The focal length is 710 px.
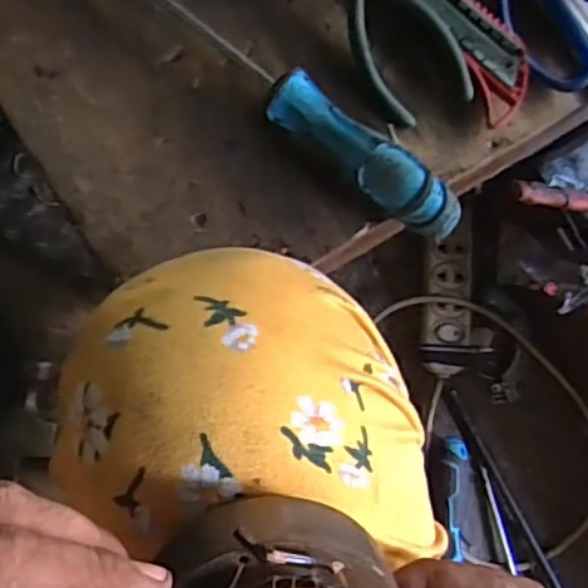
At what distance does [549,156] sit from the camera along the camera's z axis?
577 mm

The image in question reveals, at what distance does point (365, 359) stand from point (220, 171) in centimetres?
16.3

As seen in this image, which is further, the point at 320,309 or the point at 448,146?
the point at 448,146

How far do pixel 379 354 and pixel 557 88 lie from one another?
0.207 m

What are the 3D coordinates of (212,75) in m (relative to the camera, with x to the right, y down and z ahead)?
(-0.043, -0.114, 0.378)

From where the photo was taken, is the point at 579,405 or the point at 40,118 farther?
the point at 579,405

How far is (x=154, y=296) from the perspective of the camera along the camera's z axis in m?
0.236

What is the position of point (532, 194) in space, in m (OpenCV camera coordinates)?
(0.179, -0.074, 0.533)

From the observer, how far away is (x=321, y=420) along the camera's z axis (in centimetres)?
22.7

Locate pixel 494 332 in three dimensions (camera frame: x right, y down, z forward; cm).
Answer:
(19.8, 3.9, 69.7)

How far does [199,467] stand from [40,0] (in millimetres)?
282

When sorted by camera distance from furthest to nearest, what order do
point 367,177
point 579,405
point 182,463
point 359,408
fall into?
point 579,405
point 367,177
point 359,408
point 182,463

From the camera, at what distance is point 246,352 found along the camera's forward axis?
0.727ft

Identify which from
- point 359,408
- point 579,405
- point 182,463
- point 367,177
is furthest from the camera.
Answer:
point 579,405

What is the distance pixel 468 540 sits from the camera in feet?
2.224

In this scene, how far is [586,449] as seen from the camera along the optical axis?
657 millimetres

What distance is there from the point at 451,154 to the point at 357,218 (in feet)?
0.204

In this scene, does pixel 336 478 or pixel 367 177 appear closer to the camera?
pixel 336 478

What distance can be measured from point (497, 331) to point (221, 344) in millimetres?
524

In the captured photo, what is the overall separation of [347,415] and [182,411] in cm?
5.5

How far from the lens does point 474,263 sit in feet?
2.277

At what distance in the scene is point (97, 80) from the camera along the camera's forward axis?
1.229ft

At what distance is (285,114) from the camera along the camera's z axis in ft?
1.189
